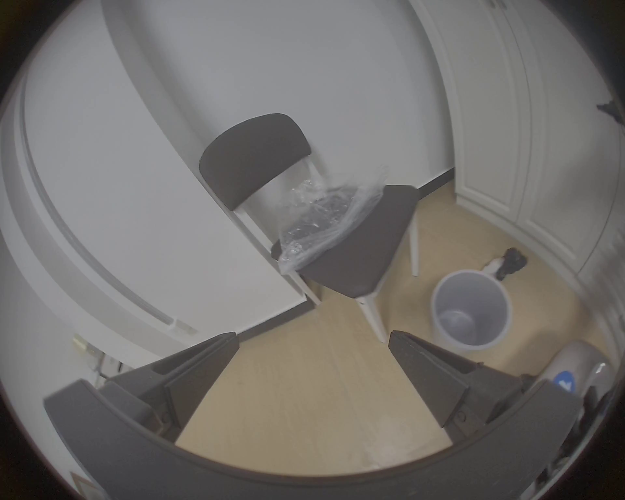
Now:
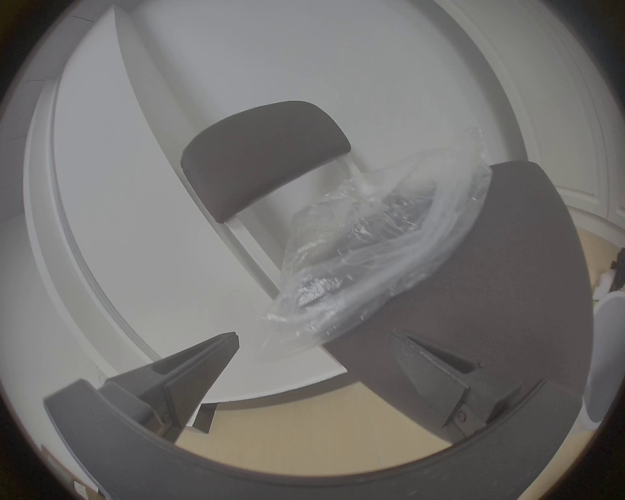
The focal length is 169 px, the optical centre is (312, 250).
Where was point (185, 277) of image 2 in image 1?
[200, 244]
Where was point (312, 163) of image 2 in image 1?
[284, 167]
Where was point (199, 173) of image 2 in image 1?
[216, 179]
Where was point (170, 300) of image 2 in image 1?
[183, 262]
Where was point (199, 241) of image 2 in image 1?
[213, 220]
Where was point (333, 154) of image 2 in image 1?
[299, 157]
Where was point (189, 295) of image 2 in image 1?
[201, 256]
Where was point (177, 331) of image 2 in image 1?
[186, 285]
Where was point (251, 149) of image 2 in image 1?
[247, 160]
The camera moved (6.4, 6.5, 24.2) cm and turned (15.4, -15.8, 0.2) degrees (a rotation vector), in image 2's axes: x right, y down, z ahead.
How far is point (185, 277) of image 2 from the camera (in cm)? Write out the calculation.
Match in image 1: (200, 244)
Lens distortion: too large to triangulate
Estimated depth ≈ 32.5 cm
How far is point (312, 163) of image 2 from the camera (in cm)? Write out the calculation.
Match in image 1: (284, 167)
Lens distortion: small
Corrected for the turn = (284, 167) rotated by (-15.4, 15.8, -0.2) degrees = (331, 218)
Shift in y = 218 - 163 = 55 px
Pixels from centre = 218 - 250 = -32 px
Depth = (focal length * move down - pixels from centre * move ahead) / shift = (169 * 6.5 - (-32) * 24.2) / 55 = (1098.5 - (-774.4)) / 55 = 1872.9 / 55 = 34.1 cm
